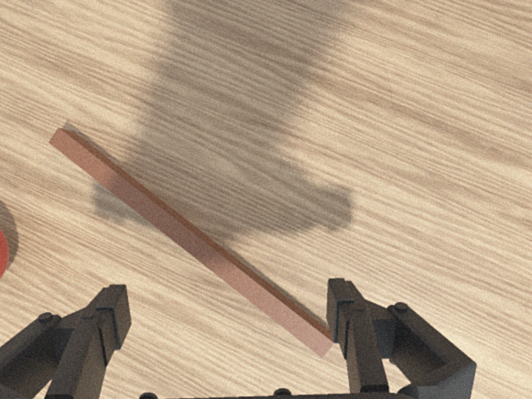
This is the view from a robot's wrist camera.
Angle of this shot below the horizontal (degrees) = 84
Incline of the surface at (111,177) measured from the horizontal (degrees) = 0
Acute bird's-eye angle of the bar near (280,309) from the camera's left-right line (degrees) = 37
